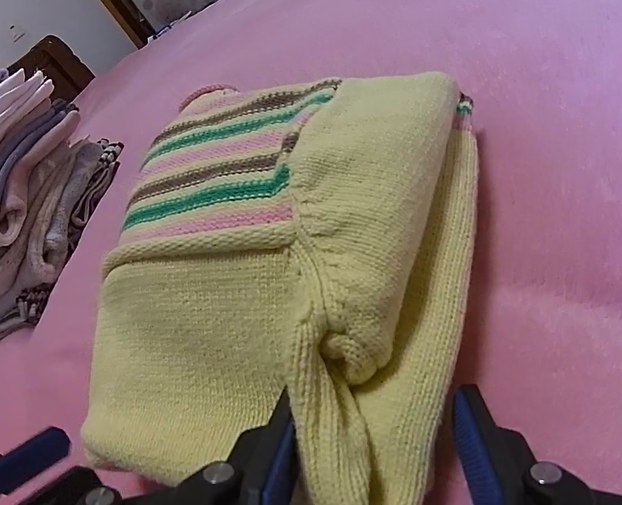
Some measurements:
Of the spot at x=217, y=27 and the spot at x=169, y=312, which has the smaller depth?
The spot at x=169, y=312 is nearer the lens.

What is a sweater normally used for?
It is worn on the upper body to keep warm.

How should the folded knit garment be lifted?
Support it from underneath and grip gently so it stays folded and the knit doesn't snag.

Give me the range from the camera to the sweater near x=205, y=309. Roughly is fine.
The camera is 13 centimetres from the sweater near x=205, y=309.

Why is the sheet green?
It's pink, not green.

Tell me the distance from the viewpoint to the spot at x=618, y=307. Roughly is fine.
I'd estimate 10 centimetres.

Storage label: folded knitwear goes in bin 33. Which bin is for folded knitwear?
Folded knitwear goes in bin 33.

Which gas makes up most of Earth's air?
Nitrogen.

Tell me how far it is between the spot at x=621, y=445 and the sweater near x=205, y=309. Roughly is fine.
Estimated: 14 centimetres.

